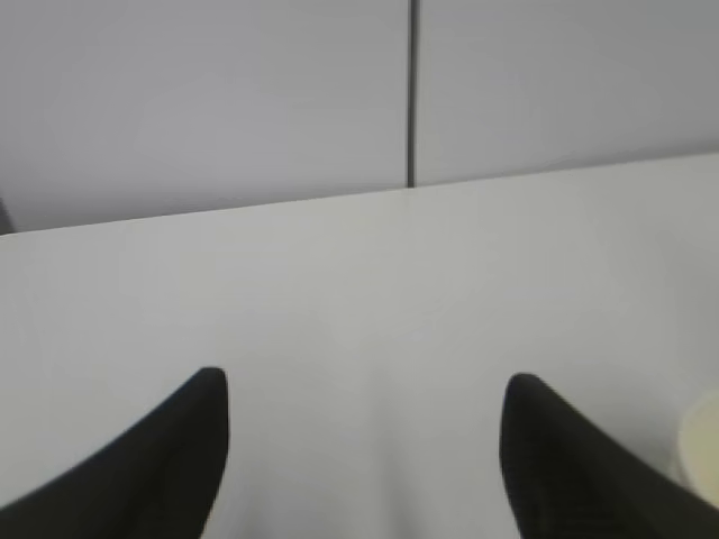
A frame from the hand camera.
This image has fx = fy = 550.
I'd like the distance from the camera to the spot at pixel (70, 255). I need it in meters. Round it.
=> Approx. 0.48 meters.
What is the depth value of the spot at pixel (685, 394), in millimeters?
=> Approx. 321 millimeters.
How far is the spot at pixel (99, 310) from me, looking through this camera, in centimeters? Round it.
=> Approx. 42 centimeters.
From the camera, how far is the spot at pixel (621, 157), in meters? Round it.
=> Approx. 0.55 meters.
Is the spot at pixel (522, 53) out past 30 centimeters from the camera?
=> Yes.
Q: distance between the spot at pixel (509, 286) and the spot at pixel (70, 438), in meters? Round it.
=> Approx. 0.30 meters.
